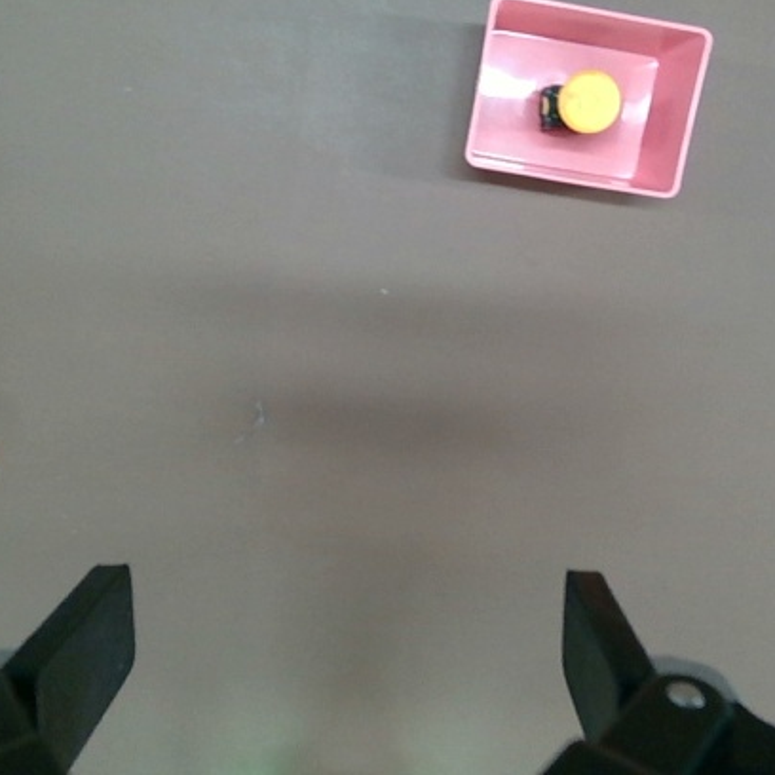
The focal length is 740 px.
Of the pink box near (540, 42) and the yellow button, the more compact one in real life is the yellow button.
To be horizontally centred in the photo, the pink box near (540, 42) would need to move left.
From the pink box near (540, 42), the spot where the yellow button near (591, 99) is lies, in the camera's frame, 1.9 cm right, 6.3 cm down and 7.0 cm back.
